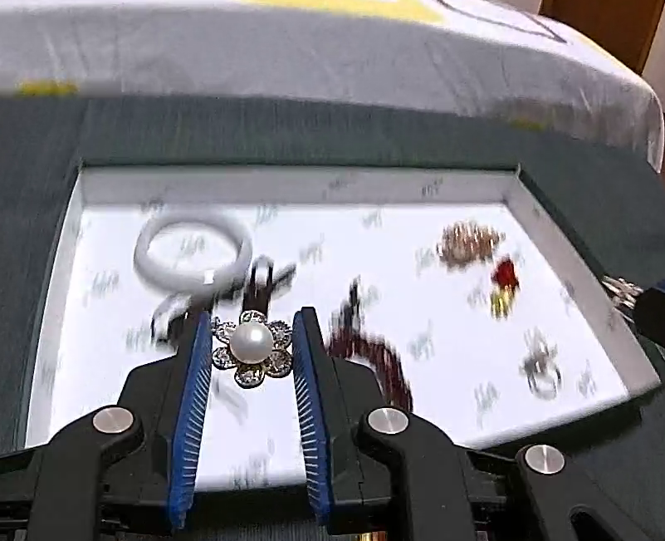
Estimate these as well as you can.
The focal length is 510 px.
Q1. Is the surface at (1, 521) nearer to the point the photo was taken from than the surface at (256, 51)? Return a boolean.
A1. True

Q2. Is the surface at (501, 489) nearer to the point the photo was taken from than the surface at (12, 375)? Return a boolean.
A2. True

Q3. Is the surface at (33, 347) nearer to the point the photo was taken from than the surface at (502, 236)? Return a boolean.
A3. True

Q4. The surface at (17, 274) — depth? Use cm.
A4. 25.4 cm

